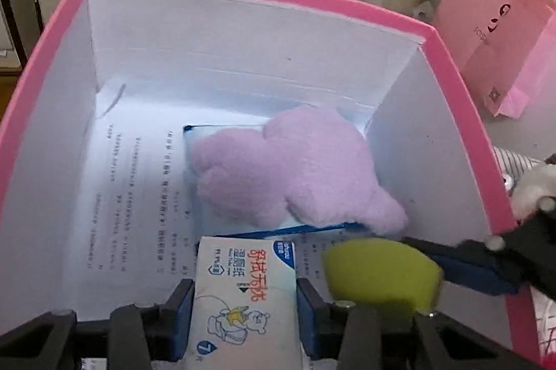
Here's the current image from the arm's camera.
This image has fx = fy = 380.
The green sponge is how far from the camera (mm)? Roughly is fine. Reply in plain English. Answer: The green sponge is at a depth of 128 mm.
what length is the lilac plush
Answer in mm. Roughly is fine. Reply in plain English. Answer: End to end, the lilac plush spans about 103 mm.
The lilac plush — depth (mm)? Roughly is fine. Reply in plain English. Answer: The lilac plush lies at roughly 198 mm from the camera.
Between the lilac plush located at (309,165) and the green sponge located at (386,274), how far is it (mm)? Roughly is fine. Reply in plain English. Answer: The straight-line distance between the green sponge located at (386,274) and the lilac plush located at (309,165) is 84 mm.
